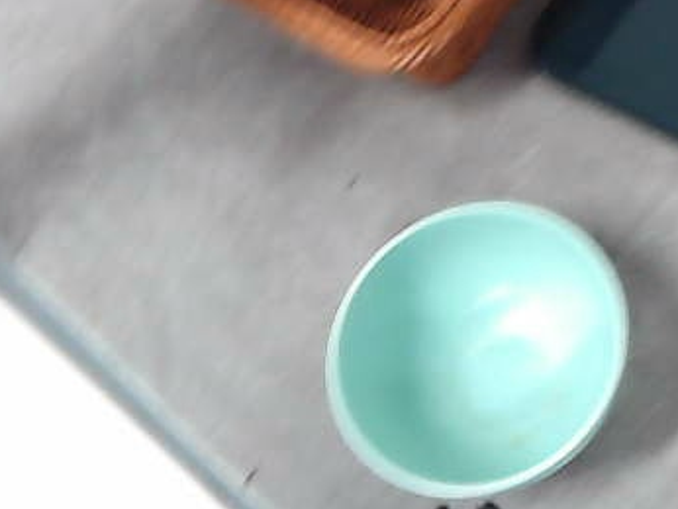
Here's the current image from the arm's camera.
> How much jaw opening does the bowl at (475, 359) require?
4.7 in
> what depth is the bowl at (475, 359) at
15.4 in
